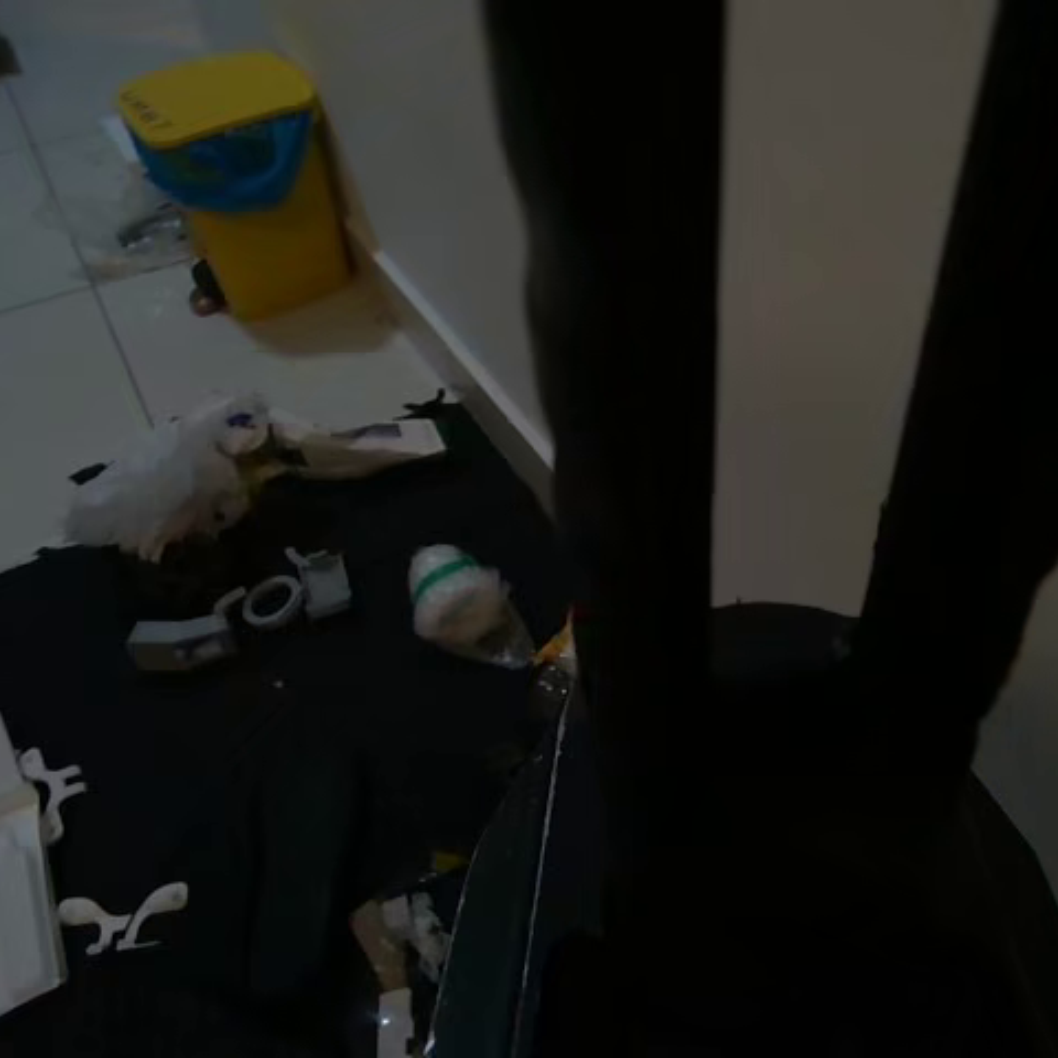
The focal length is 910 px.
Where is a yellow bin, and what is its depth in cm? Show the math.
Pixel: (186, 131)
Edges: (184, 205), (323, 149)
Size in the image = √((323 − 184)² + (205 − 149)²) = 150 px
Actual size ≈ 17.1 cm
Distance from the camera = focal length × actual size ÷ size in the image = 910 × 17.1 ÷ 150 = 103.7 cm
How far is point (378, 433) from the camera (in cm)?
93.6
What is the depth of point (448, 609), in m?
0.782
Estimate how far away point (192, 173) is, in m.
1.010
